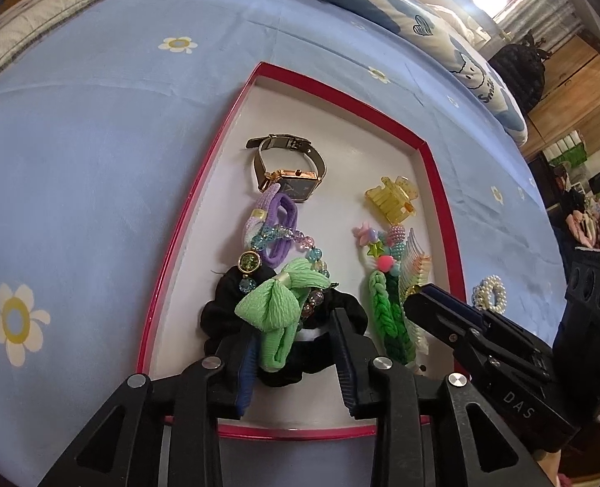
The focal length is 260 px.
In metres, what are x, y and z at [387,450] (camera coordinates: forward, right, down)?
(0.042, 0.021, 0.048)

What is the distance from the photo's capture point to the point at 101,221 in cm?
11.6

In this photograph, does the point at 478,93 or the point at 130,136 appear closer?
the point at 130,136

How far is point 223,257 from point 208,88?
0.167 metres

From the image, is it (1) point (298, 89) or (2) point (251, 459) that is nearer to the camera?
(2) point (251, 459)

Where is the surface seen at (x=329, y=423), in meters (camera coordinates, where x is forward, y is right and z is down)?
(0.123, 0.018, 0.106)

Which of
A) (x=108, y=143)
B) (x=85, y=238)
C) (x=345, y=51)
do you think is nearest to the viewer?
(x=85, y=238)

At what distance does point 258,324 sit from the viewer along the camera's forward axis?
0.098m

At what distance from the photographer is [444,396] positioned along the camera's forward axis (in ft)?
0.196

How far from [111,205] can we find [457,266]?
26.9 cm

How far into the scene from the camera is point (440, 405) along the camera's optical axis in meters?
0.061

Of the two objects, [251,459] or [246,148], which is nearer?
[251,459]

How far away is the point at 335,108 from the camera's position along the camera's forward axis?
250mm

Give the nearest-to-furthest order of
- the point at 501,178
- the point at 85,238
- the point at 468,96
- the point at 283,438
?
the point at 283,438 < the point at 85,238 < the point at 501,178 < the point at 468,96

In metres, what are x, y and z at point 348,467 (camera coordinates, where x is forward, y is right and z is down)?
(0.113, 0.032, 0.142)

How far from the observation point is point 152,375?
0.097 m

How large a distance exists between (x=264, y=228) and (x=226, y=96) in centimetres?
14.9

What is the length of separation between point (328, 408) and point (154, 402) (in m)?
0.104

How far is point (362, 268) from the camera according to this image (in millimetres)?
182

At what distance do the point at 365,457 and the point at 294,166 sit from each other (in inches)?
8.67

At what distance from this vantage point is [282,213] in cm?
16.0

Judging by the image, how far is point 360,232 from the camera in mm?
190

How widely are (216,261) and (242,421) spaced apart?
0.090m
